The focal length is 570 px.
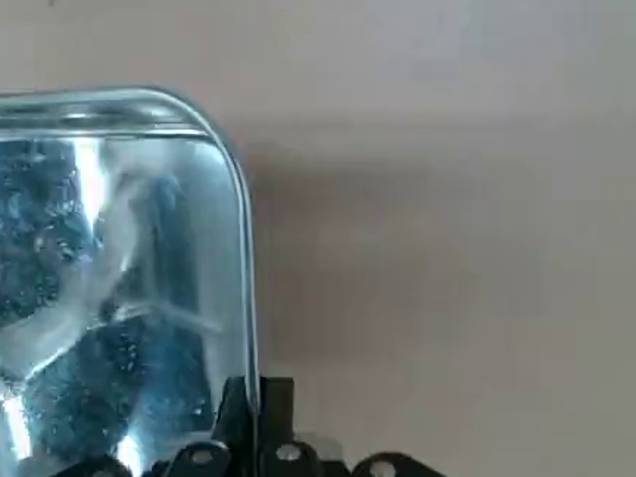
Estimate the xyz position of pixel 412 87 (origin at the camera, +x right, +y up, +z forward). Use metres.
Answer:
(0.049, 0.078, 0.292)

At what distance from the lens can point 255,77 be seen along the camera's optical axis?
29.7cm

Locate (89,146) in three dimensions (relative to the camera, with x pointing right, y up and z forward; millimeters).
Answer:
(-67, 27, 163)

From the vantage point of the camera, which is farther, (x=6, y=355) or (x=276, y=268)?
(x=276, y=268)

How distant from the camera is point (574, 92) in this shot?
11.28 inches

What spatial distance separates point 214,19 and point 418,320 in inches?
7.76

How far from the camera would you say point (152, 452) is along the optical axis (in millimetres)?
192

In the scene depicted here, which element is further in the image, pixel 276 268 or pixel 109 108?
pixel 276 268

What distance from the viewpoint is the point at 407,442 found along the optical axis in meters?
0.341

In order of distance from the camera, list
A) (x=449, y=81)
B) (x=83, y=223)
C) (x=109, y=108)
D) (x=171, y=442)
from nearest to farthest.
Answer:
(x=109, y=108)
(x=83, y=223)
(x=171, y=442)
(x=449, y=81)

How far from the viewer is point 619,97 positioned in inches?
11.24

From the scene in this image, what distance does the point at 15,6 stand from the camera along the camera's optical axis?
29.9cm

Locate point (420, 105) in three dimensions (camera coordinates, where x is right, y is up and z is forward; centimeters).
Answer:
(5.3, 6.9, 29.4)

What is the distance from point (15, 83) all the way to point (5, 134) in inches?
6.67

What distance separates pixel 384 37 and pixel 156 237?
17.8 cm

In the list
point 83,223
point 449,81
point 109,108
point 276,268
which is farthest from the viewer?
point 276,268

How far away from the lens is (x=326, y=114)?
299mm

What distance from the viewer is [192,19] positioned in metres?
0.293

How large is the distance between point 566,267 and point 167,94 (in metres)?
0.240

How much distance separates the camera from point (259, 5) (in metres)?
0.288

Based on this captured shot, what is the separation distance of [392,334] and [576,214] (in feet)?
0.384

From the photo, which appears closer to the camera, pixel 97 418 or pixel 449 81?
pixel 97 418
